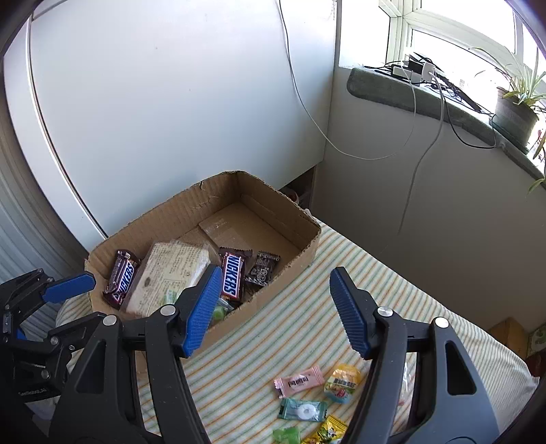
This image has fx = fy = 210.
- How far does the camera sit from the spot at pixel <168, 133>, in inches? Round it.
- The camera sees the spot at pixel <168, 133> at a depth of 10 inches.
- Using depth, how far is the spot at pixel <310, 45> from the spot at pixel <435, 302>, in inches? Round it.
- As the crow flies, the spot at pixel <310, 45> to the spot at pixel <435, 302> is 21 inches.
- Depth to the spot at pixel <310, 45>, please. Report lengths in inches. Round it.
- The distance from the camera to the spot at pixel <310, 45> is 14 inches.
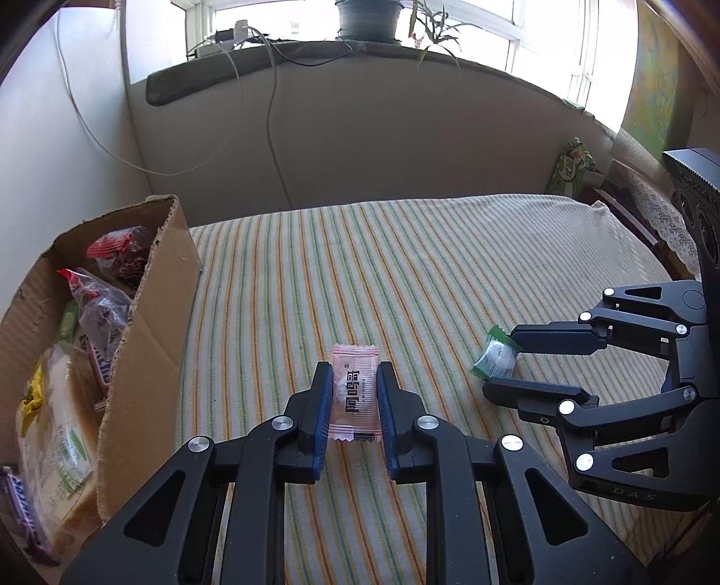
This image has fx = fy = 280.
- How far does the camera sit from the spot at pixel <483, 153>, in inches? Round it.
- The camera sees the spot at pixel <483, 153> at a depth of 24 inches.
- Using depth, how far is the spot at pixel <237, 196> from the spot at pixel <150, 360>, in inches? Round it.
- As the crow flies, the spot at pixel <237, 196> to the spot at pixel <150, 360> is 21 inches.
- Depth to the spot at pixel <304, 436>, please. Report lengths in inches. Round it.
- The distance from the camera to the spot at pixel <304, 436> is 3 inches.
